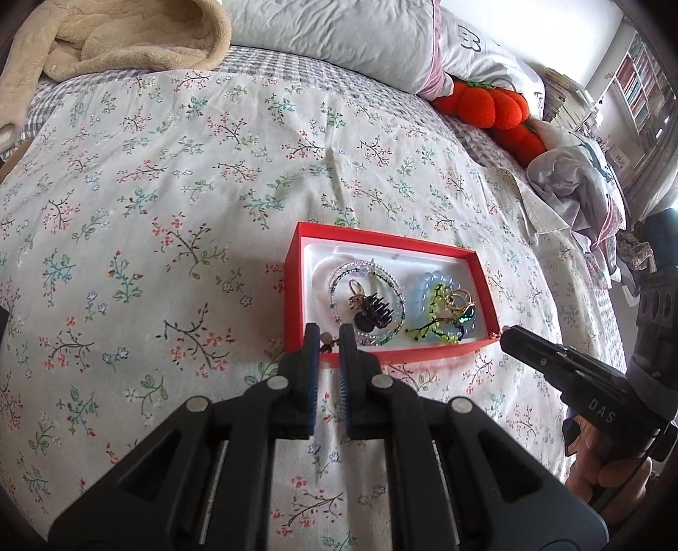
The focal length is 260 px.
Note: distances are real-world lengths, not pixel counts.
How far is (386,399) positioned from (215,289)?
159 mm

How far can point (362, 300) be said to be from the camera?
176 millimetres

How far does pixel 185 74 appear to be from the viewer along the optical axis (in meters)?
0.267

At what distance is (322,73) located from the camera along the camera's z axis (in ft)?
1.460

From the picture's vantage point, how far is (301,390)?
0.076m

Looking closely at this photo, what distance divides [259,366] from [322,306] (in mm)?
64

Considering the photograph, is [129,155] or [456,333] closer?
[456,333]

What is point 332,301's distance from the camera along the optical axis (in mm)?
178

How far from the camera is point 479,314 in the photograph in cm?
20.8

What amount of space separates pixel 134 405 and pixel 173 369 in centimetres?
4.4

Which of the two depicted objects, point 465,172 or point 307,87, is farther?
point 465,172

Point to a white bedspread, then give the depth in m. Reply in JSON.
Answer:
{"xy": [169, 204], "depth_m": 0.213}

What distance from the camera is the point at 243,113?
0.312 metres

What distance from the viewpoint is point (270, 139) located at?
12.65 inches

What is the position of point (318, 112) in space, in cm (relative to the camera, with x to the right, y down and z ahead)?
(-1.4, -23.2, 34.2)

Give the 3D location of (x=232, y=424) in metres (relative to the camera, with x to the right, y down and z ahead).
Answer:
(-0.029, 0.047, 0.064)

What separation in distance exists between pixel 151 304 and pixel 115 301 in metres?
0.034

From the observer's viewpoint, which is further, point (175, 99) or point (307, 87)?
point (307, 87)
